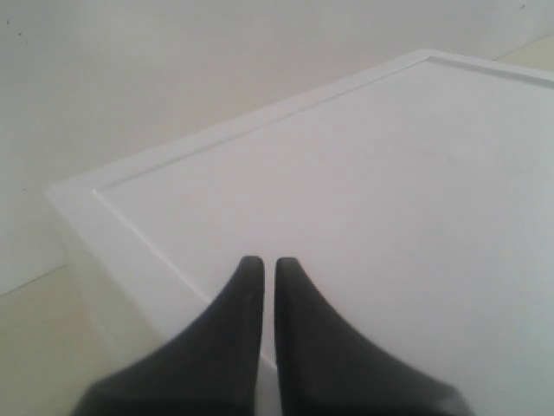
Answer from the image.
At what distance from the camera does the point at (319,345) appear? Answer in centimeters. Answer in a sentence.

The camera sees the point at (319,345) at a depth of 7.0 cm.

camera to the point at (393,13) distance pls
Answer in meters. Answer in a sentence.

Seen from the camera, the point at (393,13) lies at a depth of 0.685 m.

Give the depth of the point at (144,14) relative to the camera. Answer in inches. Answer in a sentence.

The distance between the lens and the point at (144,14) is 16.6 in.

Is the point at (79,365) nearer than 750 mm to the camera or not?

yep

